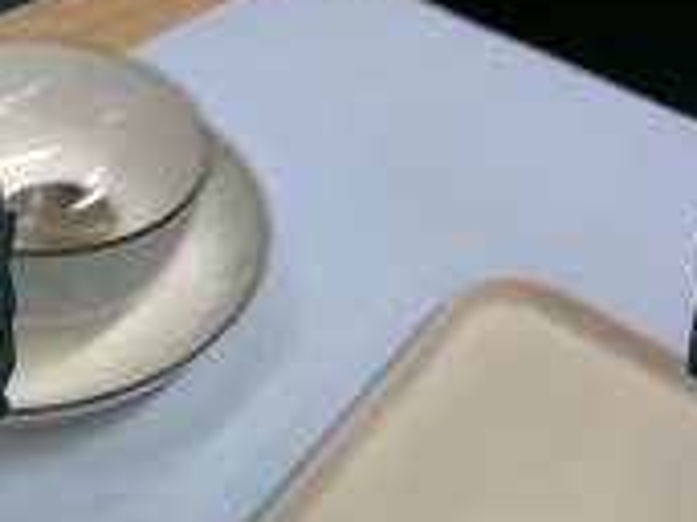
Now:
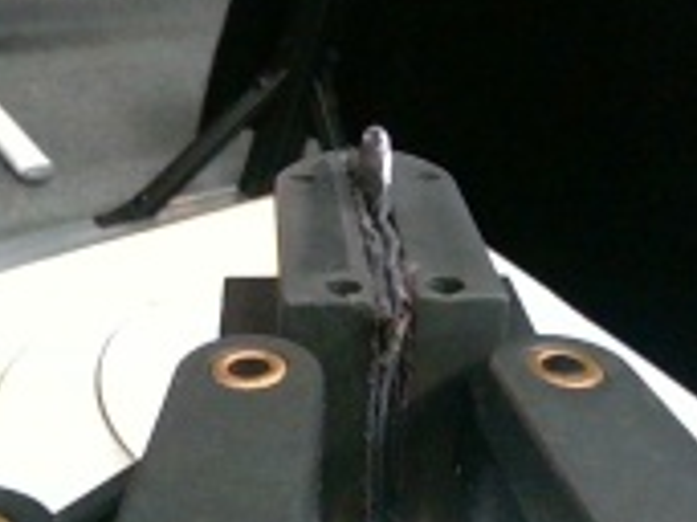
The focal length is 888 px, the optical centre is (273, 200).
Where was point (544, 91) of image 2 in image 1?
out of view
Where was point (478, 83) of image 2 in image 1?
out of view
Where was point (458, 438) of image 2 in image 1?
on the gripper
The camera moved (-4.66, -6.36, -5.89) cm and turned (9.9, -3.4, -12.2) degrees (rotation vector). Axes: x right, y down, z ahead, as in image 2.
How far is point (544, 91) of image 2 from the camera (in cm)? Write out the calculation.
Match in image 1: out of view, so can't triangulate
Depth by eye ≈ 130.4 cm
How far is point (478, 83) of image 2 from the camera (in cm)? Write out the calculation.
Match in image 1: out of view, so can't triangulate
Depth by eye ≈ 138.9 cm
